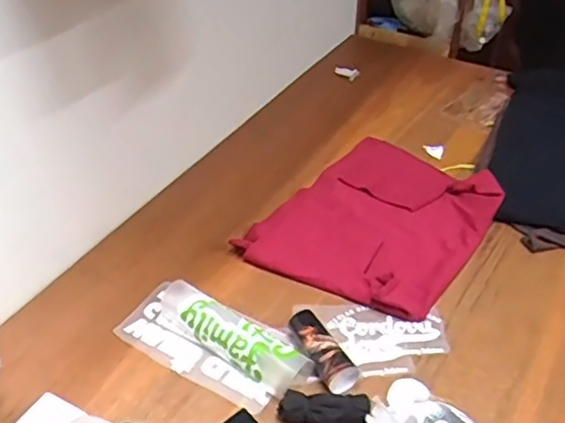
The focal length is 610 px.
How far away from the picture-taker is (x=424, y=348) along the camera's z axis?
990 mm

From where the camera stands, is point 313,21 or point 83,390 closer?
point 83,390

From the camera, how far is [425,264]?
3.776 ft

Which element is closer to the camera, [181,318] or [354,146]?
[181,318]

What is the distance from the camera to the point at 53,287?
106.3 cm

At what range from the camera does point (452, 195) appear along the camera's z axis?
51.51 inches

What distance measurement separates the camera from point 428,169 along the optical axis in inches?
54.49

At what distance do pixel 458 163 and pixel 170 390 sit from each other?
826mm

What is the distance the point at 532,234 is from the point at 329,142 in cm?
50.4

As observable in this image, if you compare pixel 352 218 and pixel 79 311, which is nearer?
pixel 79 311

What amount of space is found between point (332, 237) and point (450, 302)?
0.817 feet

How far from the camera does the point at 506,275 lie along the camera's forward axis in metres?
1.14

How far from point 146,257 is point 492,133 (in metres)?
0.92

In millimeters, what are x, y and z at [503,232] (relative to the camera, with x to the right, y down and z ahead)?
(446, 41, 1232)

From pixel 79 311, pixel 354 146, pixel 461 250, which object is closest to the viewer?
pixel 79 311

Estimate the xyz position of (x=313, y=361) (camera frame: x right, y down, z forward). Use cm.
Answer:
(4.7, 22.9, 93.8)

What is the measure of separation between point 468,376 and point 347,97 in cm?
82.5

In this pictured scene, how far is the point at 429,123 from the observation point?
1506 mm

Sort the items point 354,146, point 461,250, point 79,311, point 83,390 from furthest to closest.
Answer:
point 354,146
point 461,250
point 79,311
point 83,390

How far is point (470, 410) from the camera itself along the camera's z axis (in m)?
0.91

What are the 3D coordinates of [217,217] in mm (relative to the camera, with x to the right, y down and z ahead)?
(-133, 11, 1258)

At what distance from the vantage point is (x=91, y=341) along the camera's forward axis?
3.349 ft

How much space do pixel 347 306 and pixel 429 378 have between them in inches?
7.35
